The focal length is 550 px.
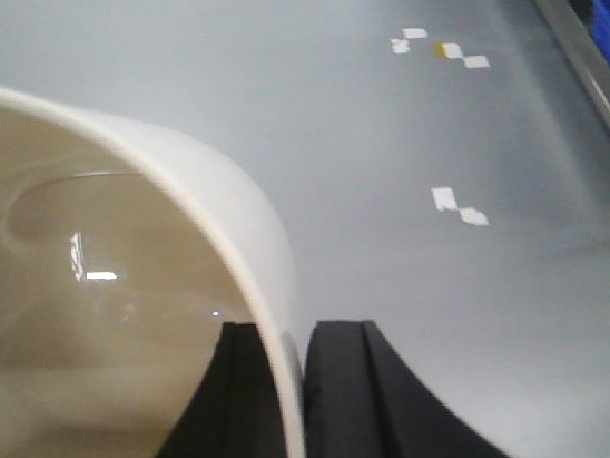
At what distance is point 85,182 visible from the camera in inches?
6.24

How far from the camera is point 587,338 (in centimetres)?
109.6

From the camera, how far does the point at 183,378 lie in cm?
17.4

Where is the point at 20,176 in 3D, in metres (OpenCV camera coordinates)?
(-0.077, -0.014, 0.148)

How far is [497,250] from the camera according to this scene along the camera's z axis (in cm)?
123.6

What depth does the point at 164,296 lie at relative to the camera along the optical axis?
0.577 feet

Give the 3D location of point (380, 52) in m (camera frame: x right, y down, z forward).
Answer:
(0.235, -0.551, 1.713)

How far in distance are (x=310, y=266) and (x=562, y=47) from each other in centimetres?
98.0

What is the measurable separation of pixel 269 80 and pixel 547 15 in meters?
0.814

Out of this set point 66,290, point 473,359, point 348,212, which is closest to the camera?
point 66,290

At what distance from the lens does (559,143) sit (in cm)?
141.8

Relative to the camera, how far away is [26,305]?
0.169m

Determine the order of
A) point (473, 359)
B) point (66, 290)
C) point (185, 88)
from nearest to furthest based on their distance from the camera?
1. point (66, 290)
2. point (473, 359)
3. point (185, 88)

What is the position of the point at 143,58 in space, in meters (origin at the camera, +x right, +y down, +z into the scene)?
(-0.511, -0.539, 1.726)

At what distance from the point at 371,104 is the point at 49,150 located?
1.488 metres

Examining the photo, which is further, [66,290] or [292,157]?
[292,157]

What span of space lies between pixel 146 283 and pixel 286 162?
4.249 feet

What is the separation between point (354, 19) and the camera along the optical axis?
5.946 ft

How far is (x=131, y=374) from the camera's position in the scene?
17.4cm

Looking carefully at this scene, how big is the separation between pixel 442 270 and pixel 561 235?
0.925 ft

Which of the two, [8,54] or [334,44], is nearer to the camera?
[8,54]

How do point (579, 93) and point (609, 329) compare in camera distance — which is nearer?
point (609, 329)

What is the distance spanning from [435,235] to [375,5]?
0.648m
